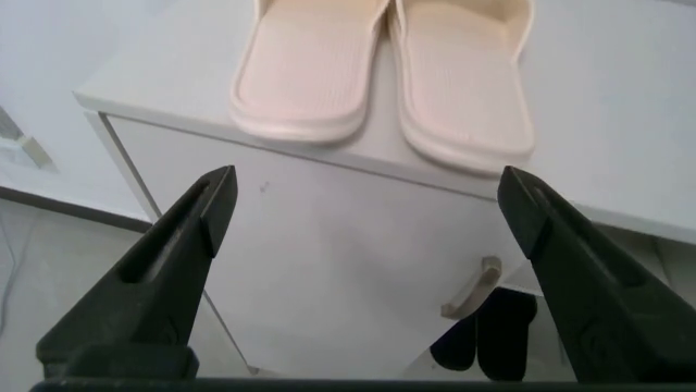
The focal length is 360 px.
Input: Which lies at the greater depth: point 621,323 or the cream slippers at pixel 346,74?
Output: the cream slippers at pixel 346,74
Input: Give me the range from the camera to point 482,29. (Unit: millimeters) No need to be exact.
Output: 253 mm
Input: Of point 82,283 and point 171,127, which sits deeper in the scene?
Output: point 82,283
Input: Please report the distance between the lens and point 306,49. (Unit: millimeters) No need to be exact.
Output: 225 mm
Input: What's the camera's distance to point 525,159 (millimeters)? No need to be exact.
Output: 200 mm
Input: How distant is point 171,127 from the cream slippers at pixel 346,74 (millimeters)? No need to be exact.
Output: 109 mm
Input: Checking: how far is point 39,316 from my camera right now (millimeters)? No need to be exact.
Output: 769 mm
